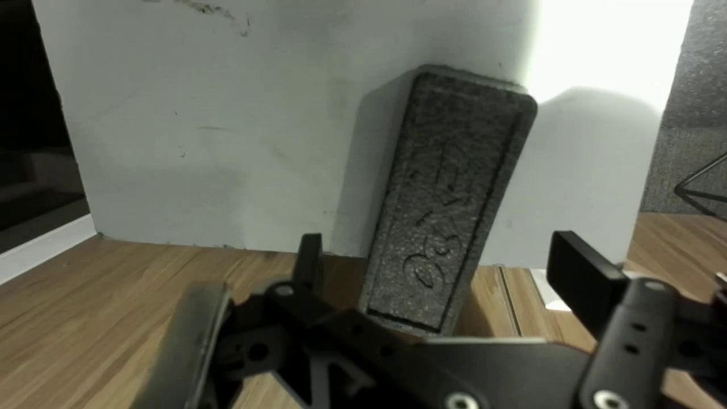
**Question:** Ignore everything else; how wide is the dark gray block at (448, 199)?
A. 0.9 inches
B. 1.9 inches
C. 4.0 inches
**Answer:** B

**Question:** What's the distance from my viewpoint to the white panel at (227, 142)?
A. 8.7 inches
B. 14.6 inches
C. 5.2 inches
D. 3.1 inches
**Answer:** A

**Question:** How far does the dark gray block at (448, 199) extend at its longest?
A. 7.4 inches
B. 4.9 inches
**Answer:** B

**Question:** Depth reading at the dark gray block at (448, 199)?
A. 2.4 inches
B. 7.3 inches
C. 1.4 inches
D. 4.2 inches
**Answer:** B

